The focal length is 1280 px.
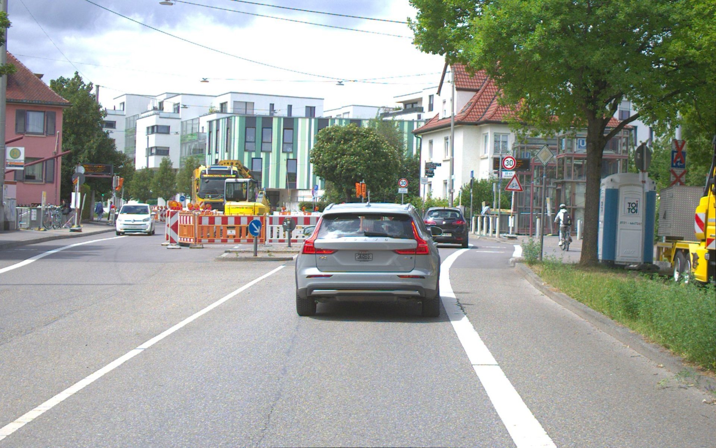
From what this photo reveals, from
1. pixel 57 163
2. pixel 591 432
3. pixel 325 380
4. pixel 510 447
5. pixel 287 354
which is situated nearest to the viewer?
pixel 510 447

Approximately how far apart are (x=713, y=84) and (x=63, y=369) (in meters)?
19.0

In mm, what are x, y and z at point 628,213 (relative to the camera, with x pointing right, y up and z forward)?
(6364, 134, 29856)

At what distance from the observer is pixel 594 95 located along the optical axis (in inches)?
1061

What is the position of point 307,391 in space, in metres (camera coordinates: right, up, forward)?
(-0.39, -1.37, 10.21)

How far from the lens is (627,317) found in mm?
15278

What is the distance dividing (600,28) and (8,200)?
29.9 m

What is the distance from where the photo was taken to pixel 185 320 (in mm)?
15944

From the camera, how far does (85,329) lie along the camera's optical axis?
1474 centimetres

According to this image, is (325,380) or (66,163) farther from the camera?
(66,163)

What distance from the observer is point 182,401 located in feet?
31.7

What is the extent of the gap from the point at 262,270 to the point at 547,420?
17838mm

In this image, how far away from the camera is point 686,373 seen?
11.2 meters

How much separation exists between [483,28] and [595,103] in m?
2.85

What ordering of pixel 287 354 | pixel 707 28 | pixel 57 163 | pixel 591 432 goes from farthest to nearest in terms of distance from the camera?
1. pixel 57 163
2. pixel 707 28
3. pixel 287 354
4. pixel 591 432

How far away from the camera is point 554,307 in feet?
60.2

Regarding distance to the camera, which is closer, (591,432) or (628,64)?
(591,432)

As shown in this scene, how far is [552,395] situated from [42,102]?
235ft

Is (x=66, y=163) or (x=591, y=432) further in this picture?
(x=66, y=163)

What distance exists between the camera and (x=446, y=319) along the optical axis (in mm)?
16098

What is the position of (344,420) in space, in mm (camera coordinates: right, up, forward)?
(-76, -1394, 8910)

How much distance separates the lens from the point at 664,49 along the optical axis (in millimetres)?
30661

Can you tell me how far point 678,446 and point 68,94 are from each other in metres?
74.3
